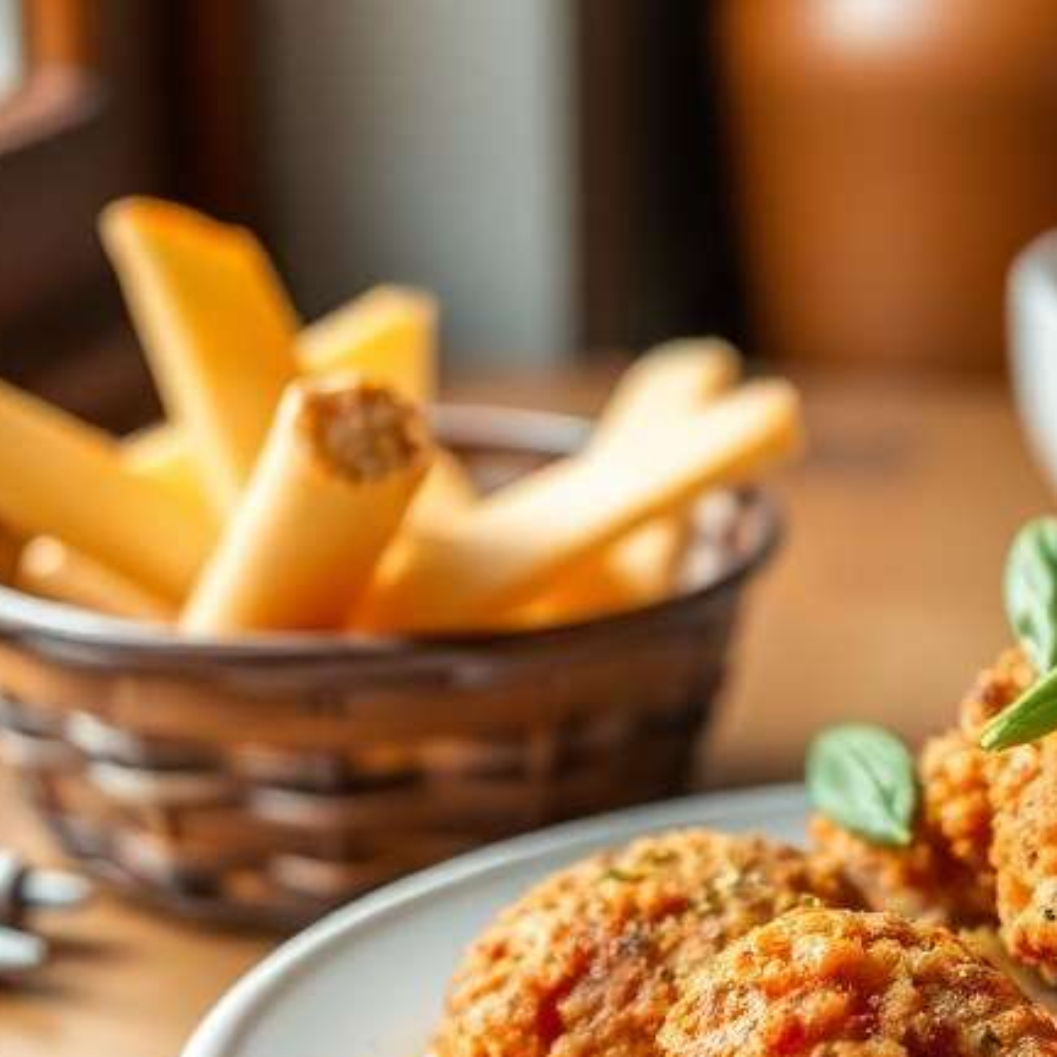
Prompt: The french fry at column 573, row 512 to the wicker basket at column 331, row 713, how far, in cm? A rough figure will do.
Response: 6 centimeters

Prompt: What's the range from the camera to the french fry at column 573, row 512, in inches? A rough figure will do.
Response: 36 inches

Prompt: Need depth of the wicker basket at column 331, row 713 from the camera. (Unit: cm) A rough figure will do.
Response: 89 centimeters

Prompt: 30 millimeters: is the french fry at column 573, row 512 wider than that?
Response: no

